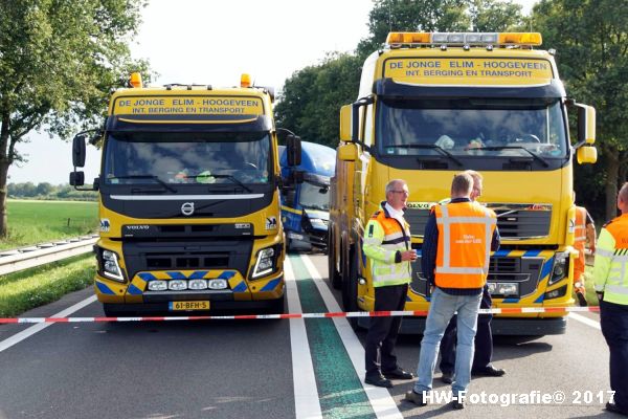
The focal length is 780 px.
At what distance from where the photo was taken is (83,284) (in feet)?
48.0

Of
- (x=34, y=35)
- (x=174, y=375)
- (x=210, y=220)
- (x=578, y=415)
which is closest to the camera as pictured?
(x=578, y=415)

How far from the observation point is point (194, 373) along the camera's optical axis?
23.7 ft

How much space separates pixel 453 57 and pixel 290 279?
8023mm

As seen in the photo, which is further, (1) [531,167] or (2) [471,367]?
(1) [531,167]

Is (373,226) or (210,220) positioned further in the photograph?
(210,220)

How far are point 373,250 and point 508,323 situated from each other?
92.5 inches

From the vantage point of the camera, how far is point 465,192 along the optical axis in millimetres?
6051

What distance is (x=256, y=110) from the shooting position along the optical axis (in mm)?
9781

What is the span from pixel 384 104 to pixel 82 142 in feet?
12.7

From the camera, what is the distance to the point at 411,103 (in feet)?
27.9

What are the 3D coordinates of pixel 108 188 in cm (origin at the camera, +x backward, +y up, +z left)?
(-936, 26, 246)

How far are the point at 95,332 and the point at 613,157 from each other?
32737 mm

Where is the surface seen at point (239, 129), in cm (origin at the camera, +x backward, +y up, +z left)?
(-962, 98, 92)

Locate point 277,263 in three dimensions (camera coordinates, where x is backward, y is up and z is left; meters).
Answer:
(-9.50, -0.65, 0.44)

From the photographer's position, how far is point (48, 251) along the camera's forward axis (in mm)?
15438

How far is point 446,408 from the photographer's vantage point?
19.9ft

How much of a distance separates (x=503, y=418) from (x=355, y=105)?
4021 millimetres

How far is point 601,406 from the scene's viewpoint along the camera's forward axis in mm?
6121

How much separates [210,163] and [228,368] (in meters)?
2.95

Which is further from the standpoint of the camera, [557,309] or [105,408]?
[557,309]

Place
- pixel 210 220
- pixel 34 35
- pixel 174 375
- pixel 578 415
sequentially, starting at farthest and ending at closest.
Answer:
1. pixel 34 35
2. pixel 210 220
3. pixel 174 375
4. pixel 578 415

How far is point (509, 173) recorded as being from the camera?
8.16m
